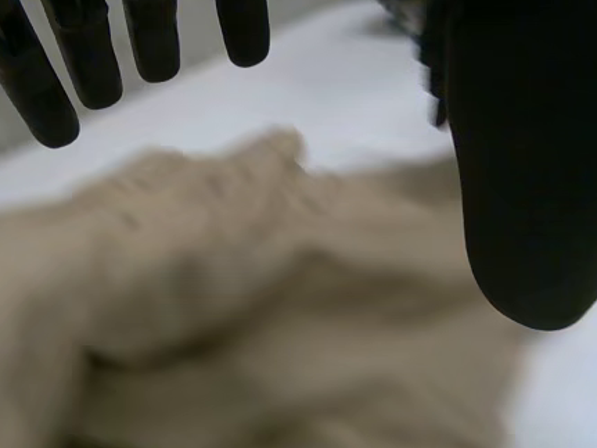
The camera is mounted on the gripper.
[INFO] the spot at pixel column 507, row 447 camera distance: 235 mm.
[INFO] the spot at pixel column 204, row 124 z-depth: 596 mm.
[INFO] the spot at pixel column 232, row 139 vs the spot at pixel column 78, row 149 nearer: The spot at pixel column 232, row 139.
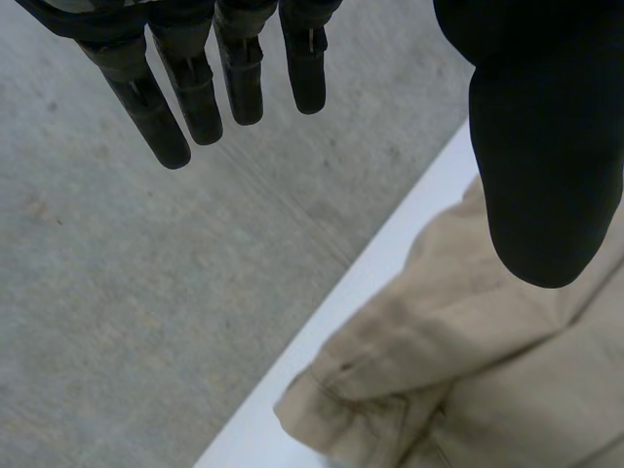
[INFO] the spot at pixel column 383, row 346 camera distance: 270 mm.
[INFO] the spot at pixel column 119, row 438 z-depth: 542 mm.
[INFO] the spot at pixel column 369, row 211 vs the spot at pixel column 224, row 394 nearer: The spot at pixel column 224, row 394.
